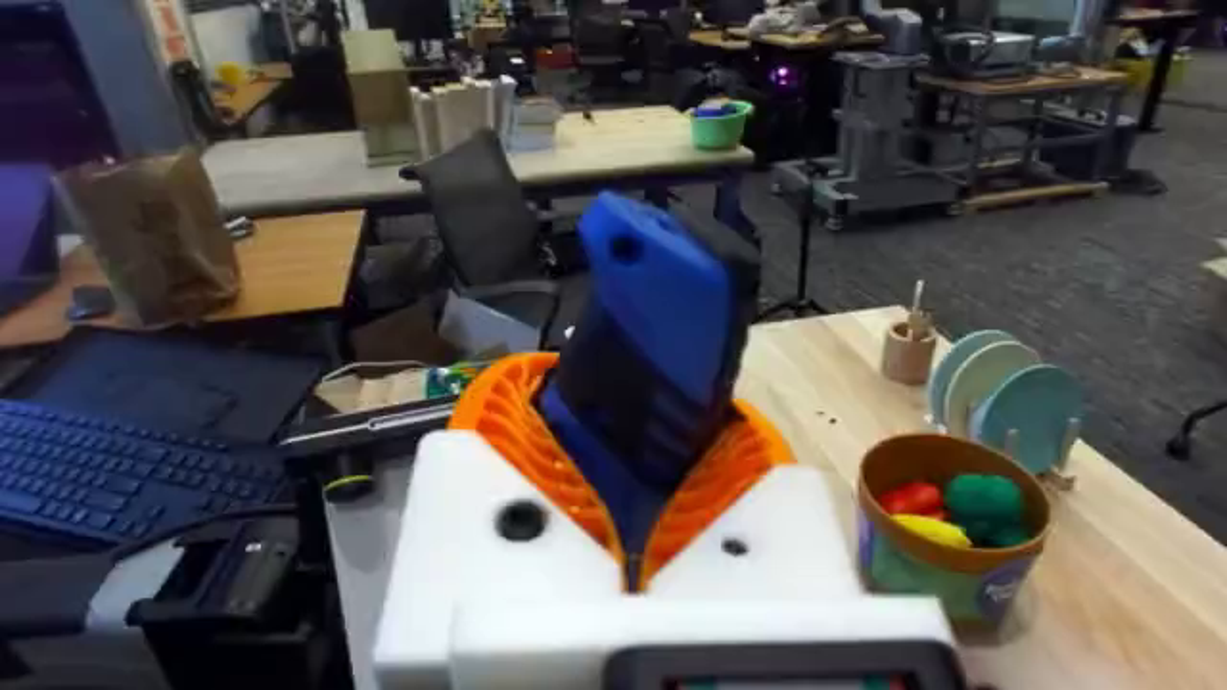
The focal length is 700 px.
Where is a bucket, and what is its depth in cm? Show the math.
Location: (714, 131)
Edges: (691, 129), (744, 122)
Size in pixels = sqrt((744 - 691)^2 + (129 - 122)^2) = 53 px
Real size: about 17.9 cm
Depth = focal length * real size / size in pixels = 700 * 17.9 / 53 = 236.4 cm
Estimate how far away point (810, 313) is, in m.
2.80
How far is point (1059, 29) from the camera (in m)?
4.24
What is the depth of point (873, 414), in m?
0.80
